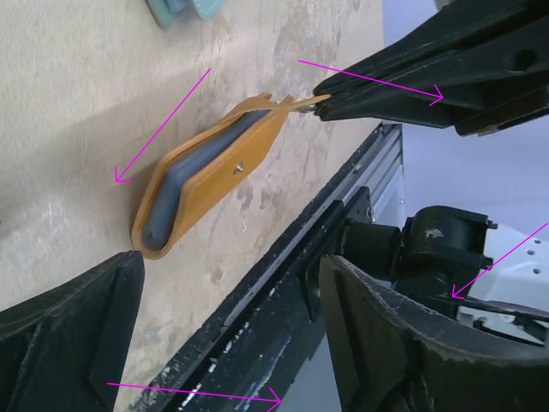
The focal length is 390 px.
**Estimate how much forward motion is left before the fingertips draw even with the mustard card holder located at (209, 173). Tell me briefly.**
Estimated 4.7 cm.

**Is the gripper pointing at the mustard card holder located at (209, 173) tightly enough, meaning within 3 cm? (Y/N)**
Y

